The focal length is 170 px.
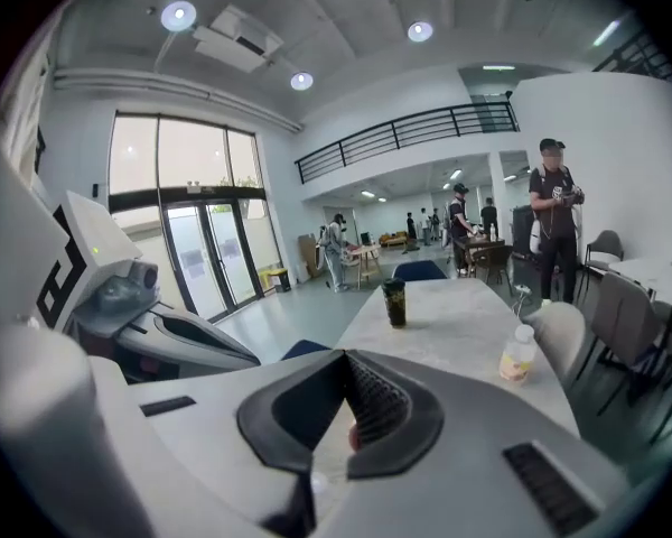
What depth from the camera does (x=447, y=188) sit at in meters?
5.08

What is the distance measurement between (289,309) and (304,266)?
6.528 feet

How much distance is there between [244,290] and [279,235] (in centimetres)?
161.0

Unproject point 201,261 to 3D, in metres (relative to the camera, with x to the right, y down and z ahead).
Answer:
(-2.645, -0.147, 2.852)

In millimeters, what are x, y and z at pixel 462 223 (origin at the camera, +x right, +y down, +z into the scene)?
(1953, -715, 2218)

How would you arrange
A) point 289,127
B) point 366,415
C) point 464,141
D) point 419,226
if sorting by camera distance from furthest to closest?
point 419,226
point 289,127
point 464,141
point 366,415

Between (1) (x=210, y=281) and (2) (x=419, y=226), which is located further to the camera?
(2) (x=419, y=226)

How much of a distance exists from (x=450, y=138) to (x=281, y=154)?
4343mm

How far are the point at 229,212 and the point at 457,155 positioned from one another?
519.8 cm

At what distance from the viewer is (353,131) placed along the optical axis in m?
3.72

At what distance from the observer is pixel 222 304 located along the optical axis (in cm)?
316.1

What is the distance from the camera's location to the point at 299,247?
4.68m

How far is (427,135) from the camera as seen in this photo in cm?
298.7

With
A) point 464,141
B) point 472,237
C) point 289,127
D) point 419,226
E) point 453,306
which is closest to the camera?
point 453,306

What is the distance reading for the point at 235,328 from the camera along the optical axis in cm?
258.5

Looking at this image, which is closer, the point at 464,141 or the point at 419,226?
the point at 464,141

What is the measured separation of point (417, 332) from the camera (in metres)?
0.55

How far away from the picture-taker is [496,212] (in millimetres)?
2618

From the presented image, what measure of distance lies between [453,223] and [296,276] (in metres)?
3.77

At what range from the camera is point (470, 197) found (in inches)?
184.04

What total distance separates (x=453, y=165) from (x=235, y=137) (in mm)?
5464

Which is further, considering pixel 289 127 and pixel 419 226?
pixel 419 226

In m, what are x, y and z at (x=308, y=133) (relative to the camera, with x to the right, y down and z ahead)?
(-0.854, -4.039, 4.292)
